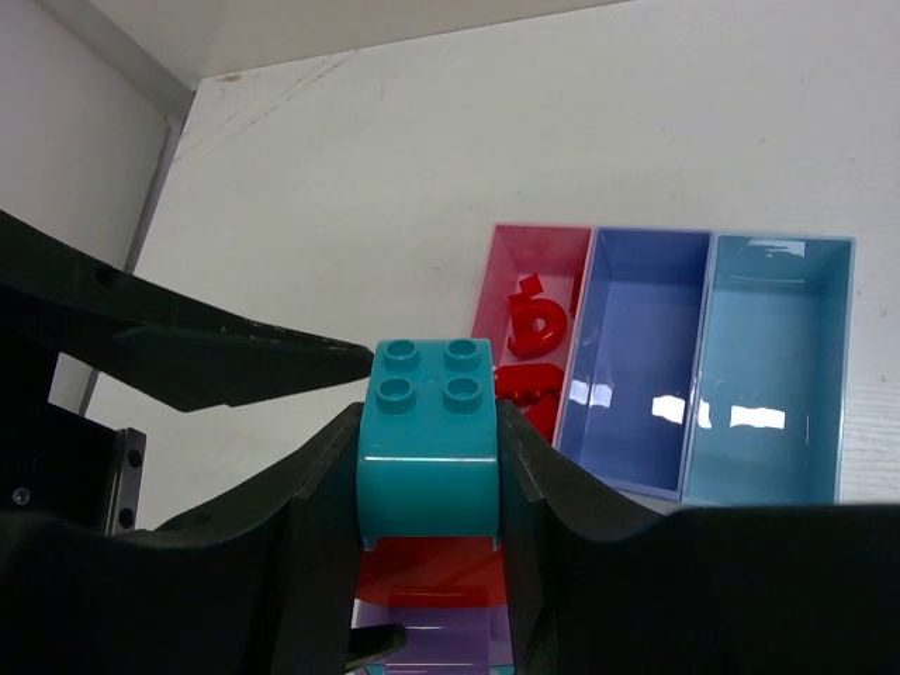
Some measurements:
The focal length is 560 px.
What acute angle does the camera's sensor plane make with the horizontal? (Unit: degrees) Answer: 29
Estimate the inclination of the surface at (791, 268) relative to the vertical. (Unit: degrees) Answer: 1
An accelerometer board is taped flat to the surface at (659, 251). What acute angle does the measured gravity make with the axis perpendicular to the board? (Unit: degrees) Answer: 88
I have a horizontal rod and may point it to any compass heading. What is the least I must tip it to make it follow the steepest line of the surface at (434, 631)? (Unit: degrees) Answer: 30
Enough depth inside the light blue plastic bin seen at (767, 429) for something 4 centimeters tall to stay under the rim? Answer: yes
